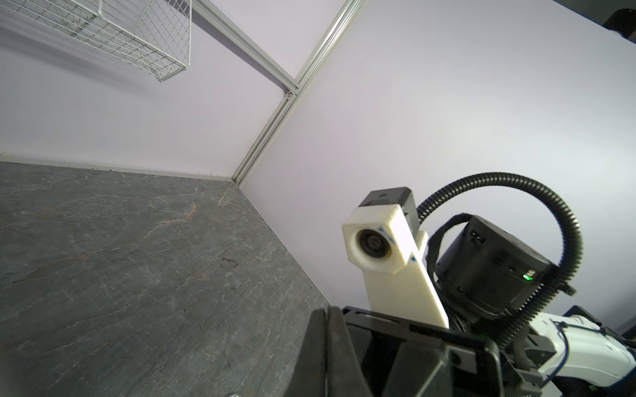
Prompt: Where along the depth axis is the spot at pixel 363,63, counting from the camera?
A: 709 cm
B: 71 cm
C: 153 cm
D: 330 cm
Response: B

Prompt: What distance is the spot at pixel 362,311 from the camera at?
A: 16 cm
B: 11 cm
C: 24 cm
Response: A

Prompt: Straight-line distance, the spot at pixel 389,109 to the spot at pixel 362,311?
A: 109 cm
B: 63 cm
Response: B

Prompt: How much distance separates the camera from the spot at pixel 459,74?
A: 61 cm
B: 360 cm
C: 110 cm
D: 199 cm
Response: A

